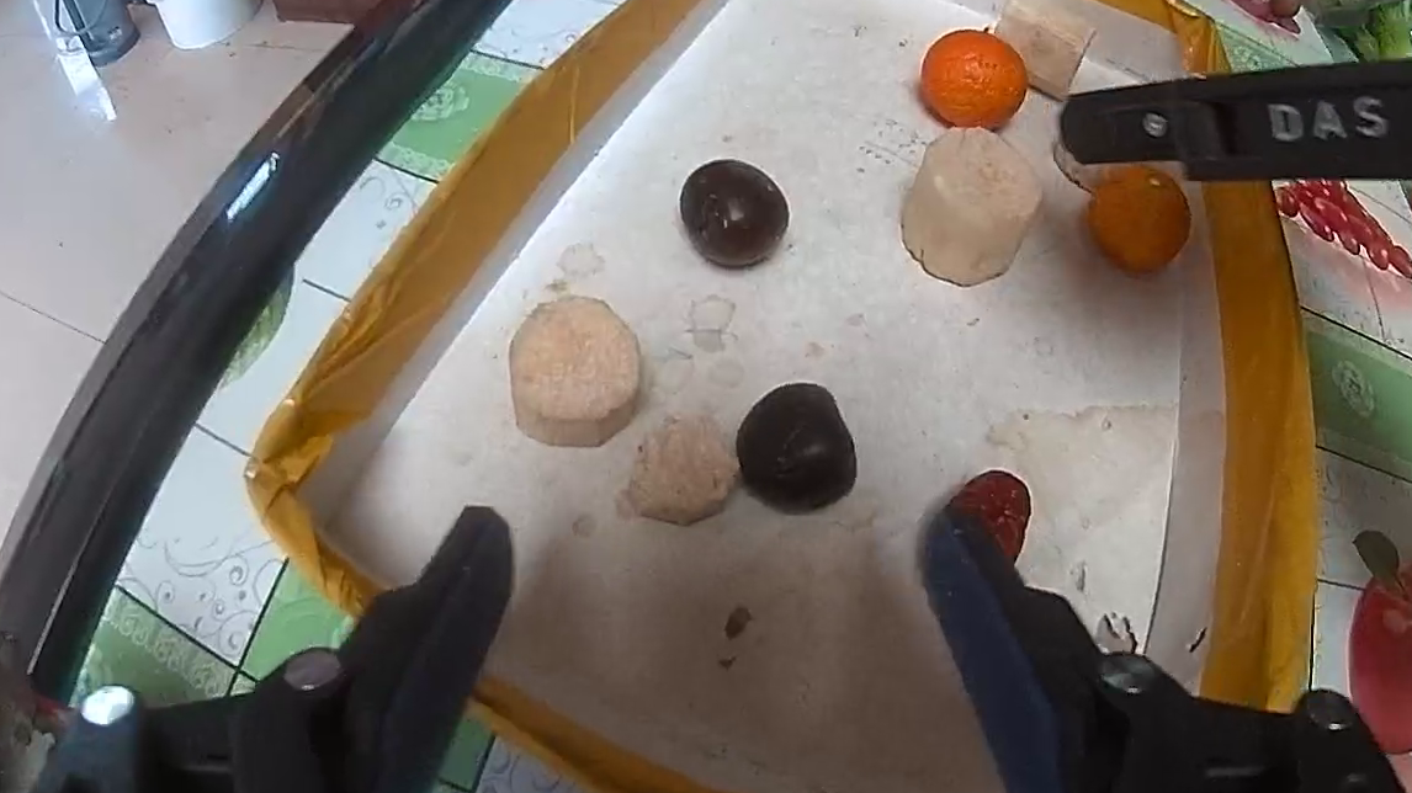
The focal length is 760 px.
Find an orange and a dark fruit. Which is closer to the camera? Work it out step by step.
Orange: pixel (971, 74), depth ≈ 21.7 cm
Dark fruit: pixel (792, 441), depth ≈ 14.9 cm
Comparison: 14.9 < 21.7
Closer: dark fruit
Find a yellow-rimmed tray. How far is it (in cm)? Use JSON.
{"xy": [821, 730], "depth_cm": 13.0}
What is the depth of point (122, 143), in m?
1.226
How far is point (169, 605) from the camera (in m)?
0.130
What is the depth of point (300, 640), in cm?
13.1
